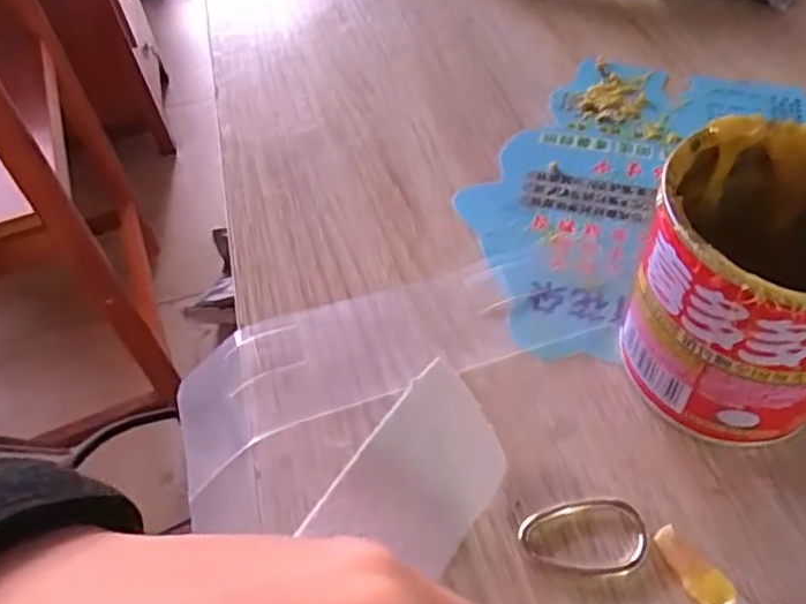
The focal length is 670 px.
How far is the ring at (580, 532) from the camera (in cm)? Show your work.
Endpoints: (517, 538), (650, 538)
Real size ~ 3.4 cm
Apparent size = 650 - 517 = 133 px
Distance from the camera = focal length * real size / apparent size = 670 * 3.4 / 133 = 17.1 cm
